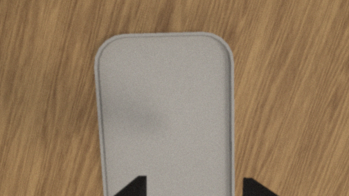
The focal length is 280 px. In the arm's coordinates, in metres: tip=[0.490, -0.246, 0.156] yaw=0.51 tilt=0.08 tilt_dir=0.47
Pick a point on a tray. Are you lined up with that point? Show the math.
Tray: at (169, 132)
Where the gripper would land: (180, 141)
Offset right in the image: about -0.010 m
Offset up in the image: about 0.009 m
Image right, in the arm's axes = (cos(yaw), sin(yaw)) = (cos(0.51), sin(0.51)) = (0.873, 0.488)
Image up, in the arm's axes = (-sin(yaw), cos(yaw)) = (-0.488, 0.873)
Move = offset right * image right + offset up * image up = -0.010 * (0.873, 0.488) + 0.009 * (-0.488, 0.873) = (-0.013, 0.003) m
Target = tip + move = (0.490, -0.246) + (-0.013, 0.003) = (0.477, -0.243) m
Length of the move = sqrt((-0.013)^2 + 0.003^2) = 0.013 m
Lined up (within 0.02 m)? 0.013 < 0.02, so yes
